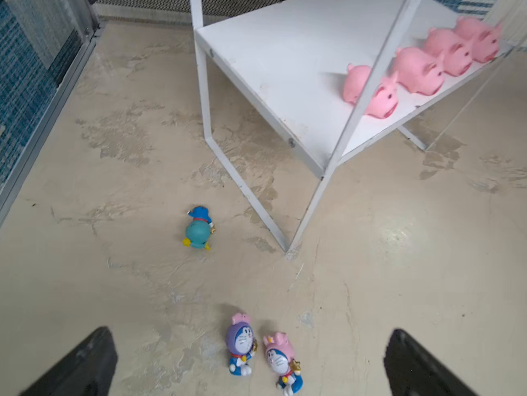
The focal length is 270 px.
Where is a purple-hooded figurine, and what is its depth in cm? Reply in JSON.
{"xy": [241, 338], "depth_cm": 26.5}
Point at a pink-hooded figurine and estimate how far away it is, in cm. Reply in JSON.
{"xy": [281, 355], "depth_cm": 26.0}
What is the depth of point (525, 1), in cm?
55.7
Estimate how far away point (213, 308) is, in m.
0.30
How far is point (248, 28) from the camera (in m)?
0.29
